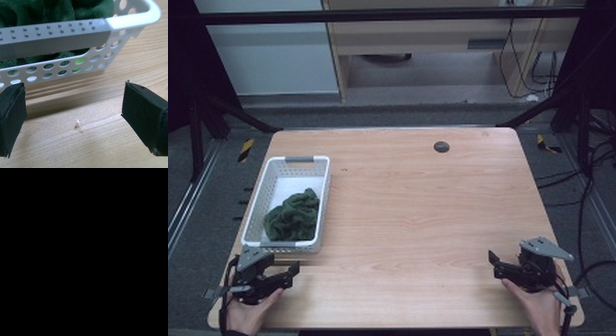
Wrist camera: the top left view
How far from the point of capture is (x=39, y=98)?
13.9cm

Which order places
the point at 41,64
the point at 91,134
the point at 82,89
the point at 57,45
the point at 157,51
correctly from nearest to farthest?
the point at 57,45 < the point at 41,64 < the point at 91,134 < the point at 82,89 < the point at 157,51

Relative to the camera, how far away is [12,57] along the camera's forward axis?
0.080 m

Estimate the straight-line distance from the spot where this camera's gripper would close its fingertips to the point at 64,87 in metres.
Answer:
0.040

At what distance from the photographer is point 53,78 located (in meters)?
0.144

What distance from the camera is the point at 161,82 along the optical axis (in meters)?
0.187

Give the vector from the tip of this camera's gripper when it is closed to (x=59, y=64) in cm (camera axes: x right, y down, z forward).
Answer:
(-1.1, -2.3, 1.1)

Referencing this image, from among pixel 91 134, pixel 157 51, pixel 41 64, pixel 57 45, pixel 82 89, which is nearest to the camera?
pixel 57 45

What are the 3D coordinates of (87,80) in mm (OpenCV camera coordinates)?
(3, -3, 163)

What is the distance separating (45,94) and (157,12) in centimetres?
10.9

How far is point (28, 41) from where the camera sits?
0.075 meters

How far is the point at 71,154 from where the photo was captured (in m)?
0.121

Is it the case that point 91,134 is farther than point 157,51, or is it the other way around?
point 157,51

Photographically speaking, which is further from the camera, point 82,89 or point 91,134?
point 82,89

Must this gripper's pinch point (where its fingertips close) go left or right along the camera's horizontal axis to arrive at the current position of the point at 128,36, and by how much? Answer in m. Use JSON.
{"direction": "right", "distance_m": 0.043}

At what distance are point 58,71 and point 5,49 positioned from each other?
0.064m

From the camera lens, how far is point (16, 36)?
0.239 feet

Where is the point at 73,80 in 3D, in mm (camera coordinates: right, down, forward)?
(-11, -3, 159)

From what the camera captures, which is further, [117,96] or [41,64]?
[117,96]

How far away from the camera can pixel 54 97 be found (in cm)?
14.3

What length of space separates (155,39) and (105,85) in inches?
4.61

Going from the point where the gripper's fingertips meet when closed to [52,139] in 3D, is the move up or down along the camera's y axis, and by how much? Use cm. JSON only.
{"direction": "down", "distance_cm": 3.8}

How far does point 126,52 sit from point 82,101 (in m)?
0.094

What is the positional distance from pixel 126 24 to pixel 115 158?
0.336 feet

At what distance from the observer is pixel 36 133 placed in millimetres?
122

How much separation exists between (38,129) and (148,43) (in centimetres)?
18.3

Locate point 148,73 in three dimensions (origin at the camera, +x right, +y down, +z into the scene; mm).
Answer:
(73, -13, 190)
